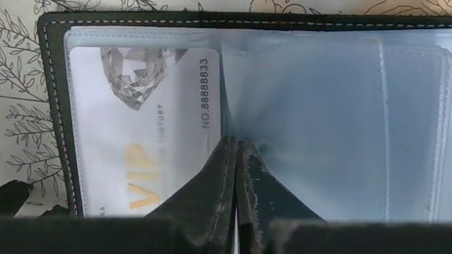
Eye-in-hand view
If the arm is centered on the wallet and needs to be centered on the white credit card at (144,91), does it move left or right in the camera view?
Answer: left
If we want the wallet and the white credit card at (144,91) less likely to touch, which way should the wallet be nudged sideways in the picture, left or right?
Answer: right
